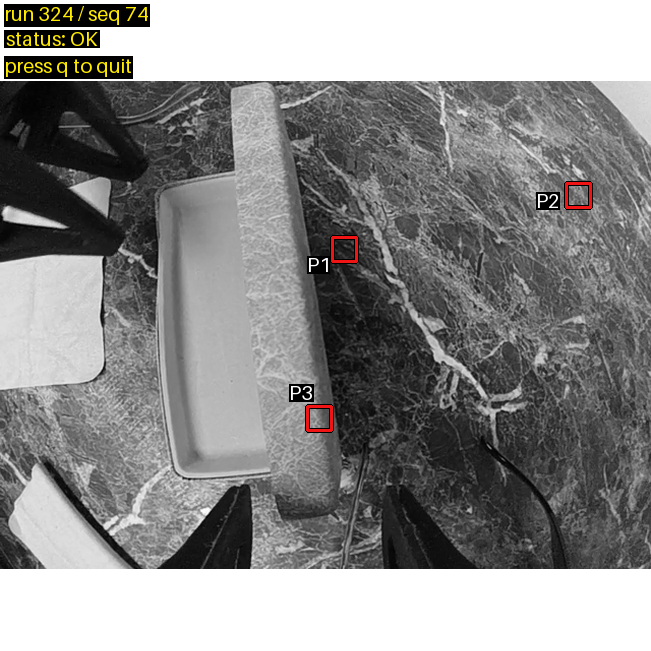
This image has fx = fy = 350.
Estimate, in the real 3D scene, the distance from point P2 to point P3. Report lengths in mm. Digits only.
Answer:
264
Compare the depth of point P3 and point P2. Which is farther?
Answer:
point P2
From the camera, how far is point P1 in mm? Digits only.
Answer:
190
